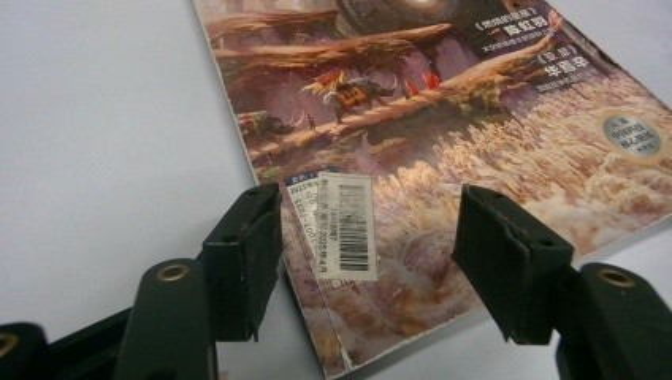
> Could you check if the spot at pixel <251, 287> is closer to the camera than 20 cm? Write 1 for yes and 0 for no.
1
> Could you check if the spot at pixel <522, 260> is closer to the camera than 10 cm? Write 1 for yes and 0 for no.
1
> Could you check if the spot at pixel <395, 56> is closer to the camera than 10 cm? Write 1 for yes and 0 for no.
0
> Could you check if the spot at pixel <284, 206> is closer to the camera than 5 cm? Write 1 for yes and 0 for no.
0
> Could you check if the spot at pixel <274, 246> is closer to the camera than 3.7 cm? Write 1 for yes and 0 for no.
0
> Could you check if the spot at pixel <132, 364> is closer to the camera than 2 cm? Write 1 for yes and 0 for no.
0
